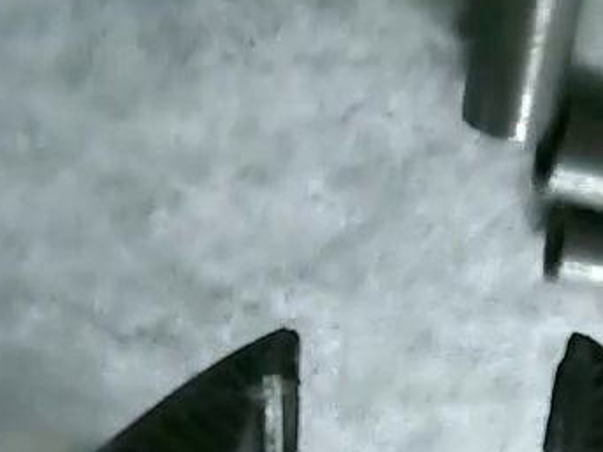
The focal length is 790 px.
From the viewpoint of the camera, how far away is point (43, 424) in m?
0.227

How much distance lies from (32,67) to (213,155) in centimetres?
4.1

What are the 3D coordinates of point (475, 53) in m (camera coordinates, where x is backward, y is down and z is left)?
(-0.144, -0.032, -0.032)

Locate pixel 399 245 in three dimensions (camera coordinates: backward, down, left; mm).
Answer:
(-176, 4, -22)

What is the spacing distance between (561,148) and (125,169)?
3.66 inches

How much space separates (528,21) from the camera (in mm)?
135

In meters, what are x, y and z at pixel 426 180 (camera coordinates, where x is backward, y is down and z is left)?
(-0.167, -0.010, -0.027)

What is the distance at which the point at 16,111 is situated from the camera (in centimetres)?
17.4

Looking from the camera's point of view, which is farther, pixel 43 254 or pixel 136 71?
pixel 43 254

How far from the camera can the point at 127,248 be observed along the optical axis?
0.189 m

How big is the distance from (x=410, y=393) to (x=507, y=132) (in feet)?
0.267

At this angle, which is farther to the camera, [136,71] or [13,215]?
[13,215]

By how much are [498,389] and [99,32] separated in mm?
124

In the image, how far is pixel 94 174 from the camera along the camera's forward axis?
0.589ft

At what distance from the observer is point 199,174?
175 mm

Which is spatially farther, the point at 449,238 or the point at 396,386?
the point at 396,386

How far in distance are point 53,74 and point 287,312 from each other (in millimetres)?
75

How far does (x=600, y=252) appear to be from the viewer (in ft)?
0.509

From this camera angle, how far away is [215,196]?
0.177 m

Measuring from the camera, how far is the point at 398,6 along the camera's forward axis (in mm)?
148

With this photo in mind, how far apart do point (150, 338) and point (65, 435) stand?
47 millimetres
